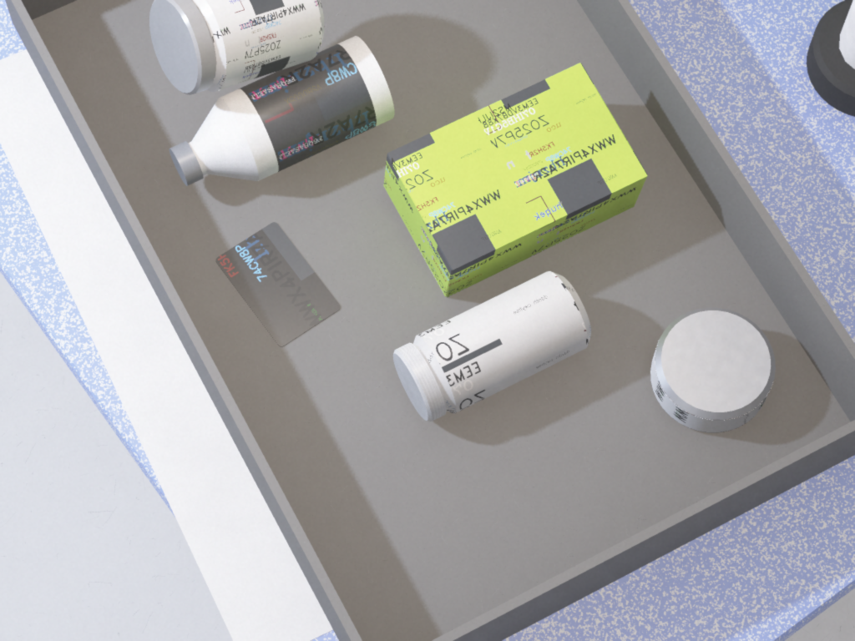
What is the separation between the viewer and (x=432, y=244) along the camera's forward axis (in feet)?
4.850

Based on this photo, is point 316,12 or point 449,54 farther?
point 449,54

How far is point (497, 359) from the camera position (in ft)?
4.731

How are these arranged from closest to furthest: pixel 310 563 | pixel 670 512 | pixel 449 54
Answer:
1. pixel 310 563
2. pixel 670 512
3. pixel 449 54

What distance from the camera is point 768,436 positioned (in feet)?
4.860

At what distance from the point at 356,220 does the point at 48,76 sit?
9.73 inches

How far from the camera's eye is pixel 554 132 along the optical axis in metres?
1.497

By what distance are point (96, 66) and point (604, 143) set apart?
1.296 ft

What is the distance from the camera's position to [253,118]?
149.9 cm

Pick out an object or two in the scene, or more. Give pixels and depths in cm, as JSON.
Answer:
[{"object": "jar", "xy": [232, 39], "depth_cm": 145.1}, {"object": "bottle", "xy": [289, 116], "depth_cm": 150.4}]

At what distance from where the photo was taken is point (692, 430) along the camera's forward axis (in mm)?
1482

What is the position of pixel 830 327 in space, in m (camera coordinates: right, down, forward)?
(0.278, 0.005, 1.442)

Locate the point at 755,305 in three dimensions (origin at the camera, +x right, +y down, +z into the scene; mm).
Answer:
(238, -11, 1520)

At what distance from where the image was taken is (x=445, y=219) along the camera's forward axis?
147.2cm

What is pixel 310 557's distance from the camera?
1.368 meters

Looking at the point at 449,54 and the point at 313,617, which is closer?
the point at 313,617

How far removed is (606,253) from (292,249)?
0.756ft

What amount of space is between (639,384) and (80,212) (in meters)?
0.430
